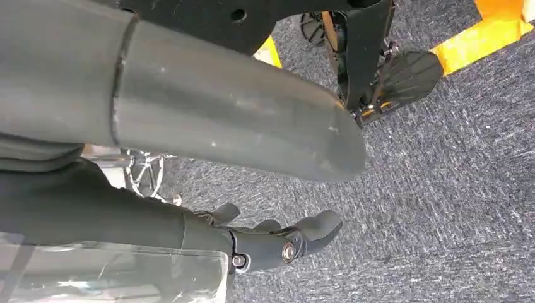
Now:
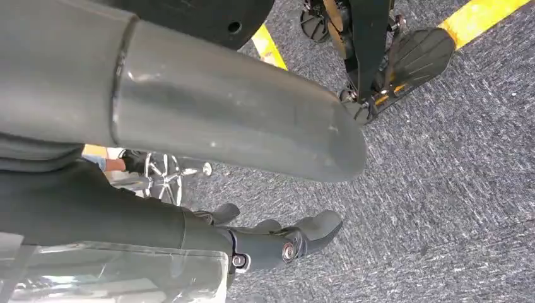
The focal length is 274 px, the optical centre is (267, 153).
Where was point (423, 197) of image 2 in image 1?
[393, 210]
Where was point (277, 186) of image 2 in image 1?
[258, 181]
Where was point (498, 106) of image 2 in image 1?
[472, 135]
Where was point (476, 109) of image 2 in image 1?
[452, 135]
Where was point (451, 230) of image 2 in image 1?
[414, 244]
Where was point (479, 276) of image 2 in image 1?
[432, 288]
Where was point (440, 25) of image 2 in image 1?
[432, 50]
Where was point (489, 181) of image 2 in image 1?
[454, 204]
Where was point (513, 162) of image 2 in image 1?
[477, 189]
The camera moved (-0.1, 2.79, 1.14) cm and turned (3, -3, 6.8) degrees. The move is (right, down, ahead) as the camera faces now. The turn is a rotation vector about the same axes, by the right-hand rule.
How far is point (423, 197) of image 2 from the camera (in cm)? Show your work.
Same point in image 1: (393, 210)
Lens distortion: small
Without the rotation = (393, 210) rotated by (-3, 3, -6.8) degrees = (419, 210)
Shift in y = 210 − 197 = 13 px
Pixels from centre = 210 − 153 = 57 px
Depth = (focal length × move down − pixels from centre × move ahead) ÷ shift = (274 × 2.79 − 57 × 1.14) ÷ 13 = (764.46 − 64.98) ÷ 13 = 699.48 ÷ 13 = 53.8 cm
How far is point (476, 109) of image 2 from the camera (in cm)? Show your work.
Same point in image 1: (452, 135)
Lens distortion: small
Without the rotation = (452, 135) rotated by (-3, 3, -6.8) degrees = (470, 126)
Shift in y = 126 − 109 = 17 px
Pixels from centre = 126 − 153 = -27 px
Depth = (focal length × move down − pixels from centre × move ahead) ÷ shift = (274 × 2.79 − (-27) × 1.14) ÷ 17 = (764.46 − (-30.78)) ÷ 17 = 795.24 ÷ 17 = 46.8 cm
